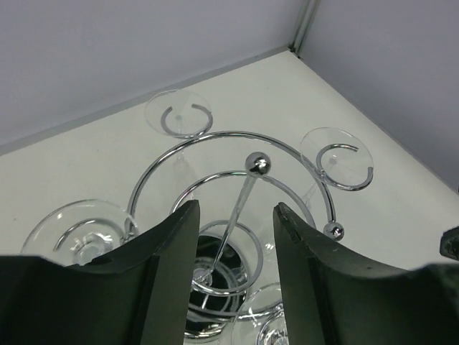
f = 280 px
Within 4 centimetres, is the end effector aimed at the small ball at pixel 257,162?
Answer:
Yes
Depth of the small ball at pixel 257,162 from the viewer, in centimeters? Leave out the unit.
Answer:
14.3
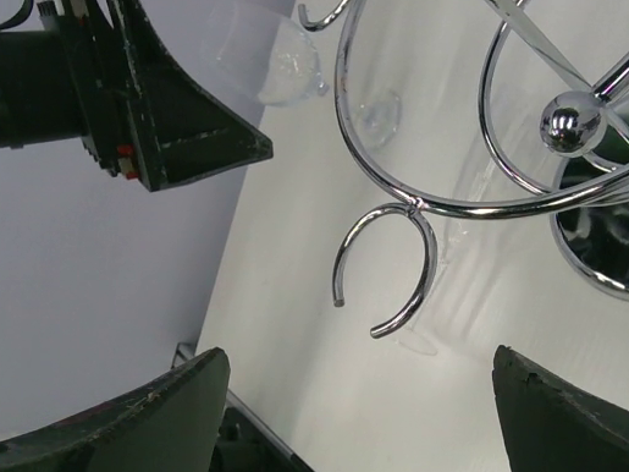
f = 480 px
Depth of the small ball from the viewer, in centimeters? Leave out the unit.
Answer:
9.8
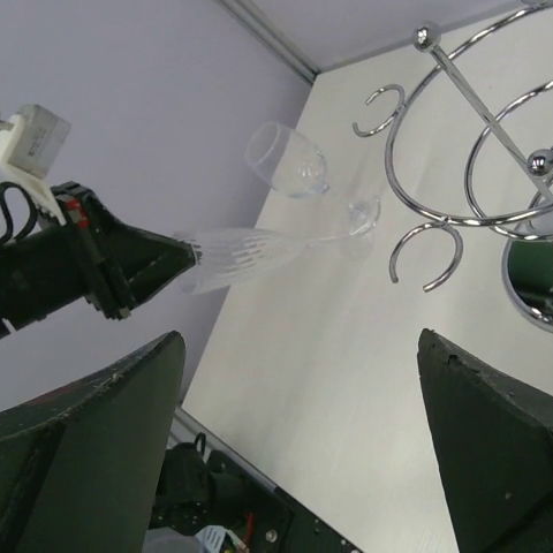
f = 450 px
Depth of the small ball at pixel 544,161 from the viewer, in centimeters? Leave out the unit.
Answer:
20.3
